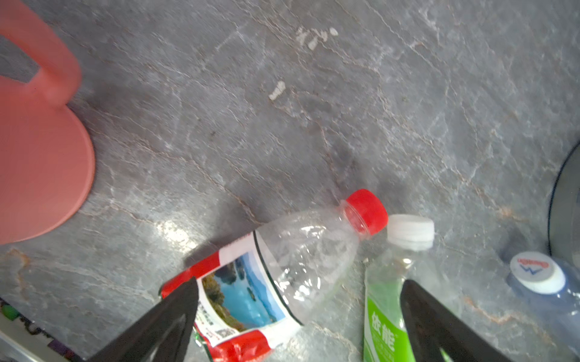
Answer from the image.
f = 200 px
What's farther from the viewpoint: pixel (220, 39) or pixel (278, 267)?
a) pixel (220, 39)
b) pixel (278, 267)
a)
What's farther from the viewpoint: pixel (355, 87) or pixel (81, 157)?
a) pixel (355, 87)
b) pixel (81, 157)
a)
What's farther from the viewpoint: pixel (471, 317) or pixel (322, 122)?
a) pixel (471, 317)
b) pixel (322, 122)
a)
how far is it pixel (81, 157) to pixel (66, 137)
Measure in meters.
0.014 m
How far is pixel (471, 317) from pixel (220, 39)?
a) 0.350 m
b) 0.542 m
a)
Tell me the distance between the camera and pixel (66, 137).
a) 0.130 m
b) 0.259 m
a)
